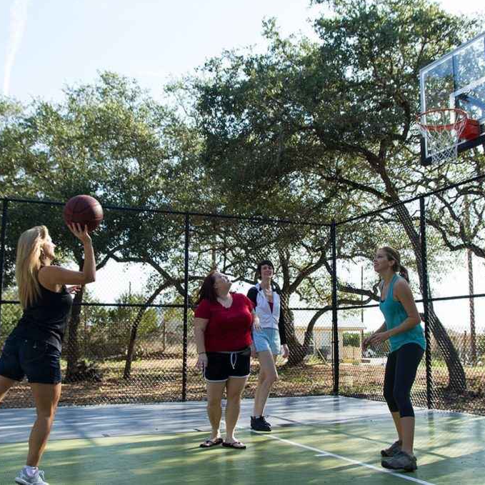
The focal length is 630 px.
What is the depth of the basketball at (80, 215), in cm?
434.8
